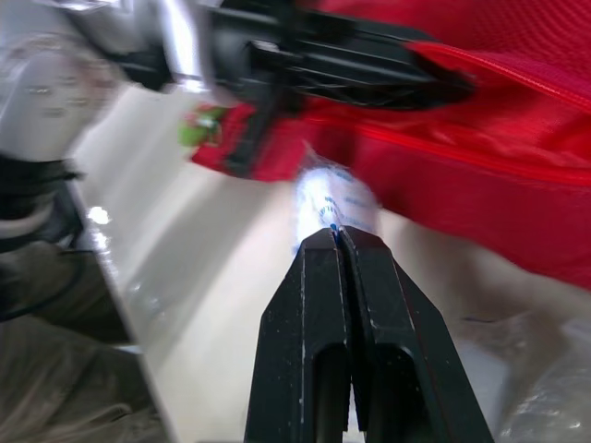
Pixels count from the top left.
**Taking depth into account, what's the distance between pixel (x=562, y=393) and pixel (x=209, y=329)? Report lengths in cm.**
18.1 cm

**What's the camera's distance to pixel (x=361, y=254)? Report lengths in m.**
0.073 m

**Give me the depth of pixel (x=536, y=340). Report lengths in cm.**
12.4 cm

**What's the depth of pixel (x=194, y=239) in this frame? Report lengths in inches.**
10.9 in

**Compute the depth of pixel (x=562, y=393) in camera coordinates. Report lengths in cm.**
11.5 cm

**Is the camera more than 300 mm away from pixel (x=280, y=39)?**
no

